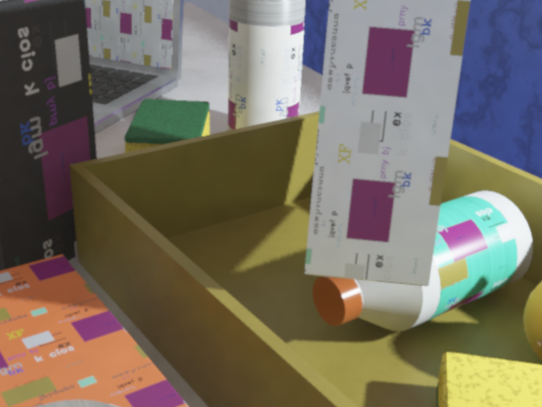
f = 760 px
**Question:** If you measured from the camera, would the box seen at (21, 120) or the spot at (161, 212) be closer?
**Answer:** the box seen at (21, 120)

**Question:** How far is it from the box seen at (21, 120) over to the bottle seen at (460, 270)? I need it in centimeters.
**Answer:** 28.1 cm

**Question:** If I'm looking through this camera, how far away is the bottle seen at (460, 270)? I need it in centimeters.
**Answer:** 45.3 cm

**Question:** The spot at (495, 173) is less than 98 cm from camera, true? Write 1 for yes and 0 for no.
**Answer:** 1

**Question:** Taking the spot at (128, 250) as the closer one, how much farther is the spot at (475, 68)? I need it in centimeters.
**Answer:** 51.8 cm

